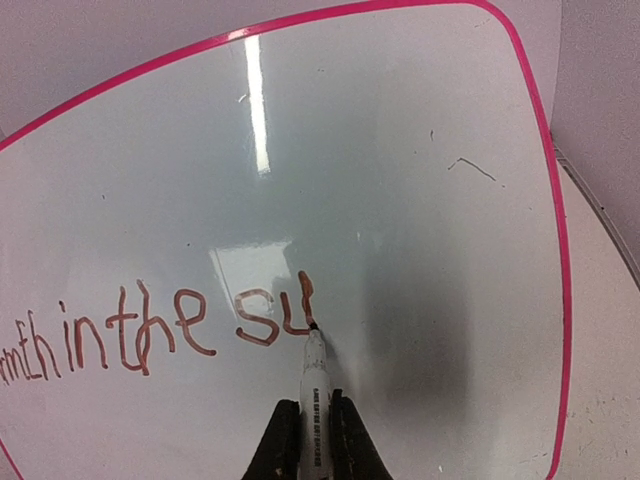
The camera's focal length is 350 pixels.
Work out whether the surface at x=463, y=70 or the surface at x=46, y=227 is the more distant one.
The surface at x=46, y=227 is more distant.
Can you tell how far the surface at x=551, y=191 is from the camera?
The camera is 13.4 centimeters from the surface at x=551, y=191.
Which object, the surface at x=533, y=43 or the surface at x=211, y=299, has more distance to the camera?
The surface at x=533, y=43, I'd say.
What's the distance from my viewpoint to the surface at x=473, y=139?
It's roughly 13.5 centimeters from the lens.
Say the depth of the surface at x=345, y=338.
About 14.7 centimeters.
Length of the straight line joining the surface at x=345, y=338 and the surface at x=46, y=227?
I get 16.9 centimeters.
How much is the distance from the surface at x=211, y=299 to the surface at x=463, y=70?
Approximately 15.3 centimeters.
